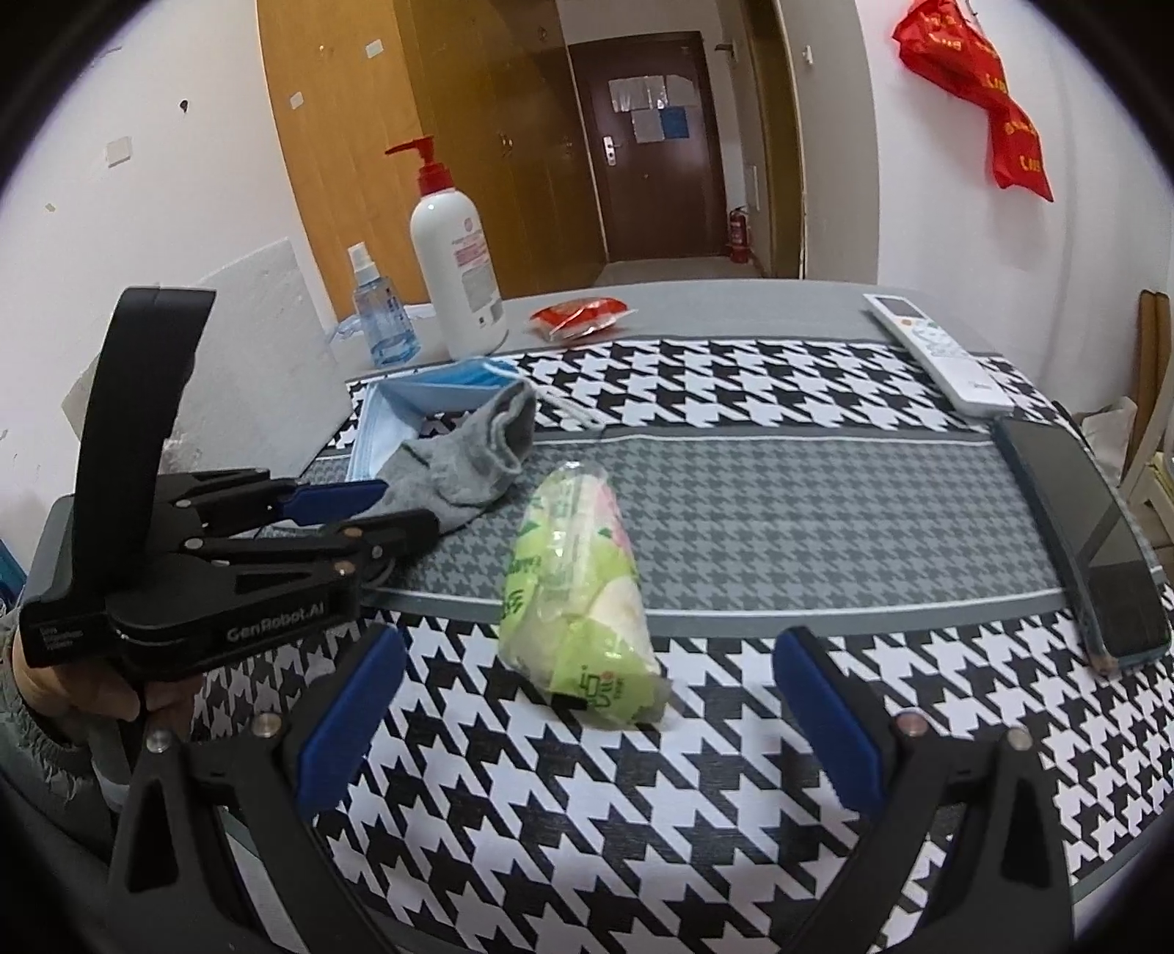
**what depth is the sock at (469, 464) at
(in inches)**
The sock at (469, 464) sits about 8.4 in away.

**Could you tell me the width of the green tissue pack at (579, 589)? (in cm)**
About 4.4 cm.

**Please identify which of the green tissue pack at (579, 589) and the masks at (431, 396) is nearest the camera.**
Going with the green tissue pack.

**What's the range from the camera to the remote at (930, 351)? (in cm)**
The remote at (930, 351) sits about 22.6 cm away.

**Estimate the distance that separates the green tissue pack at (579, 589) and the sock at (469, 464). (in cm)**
Looks like 11.2 cm.

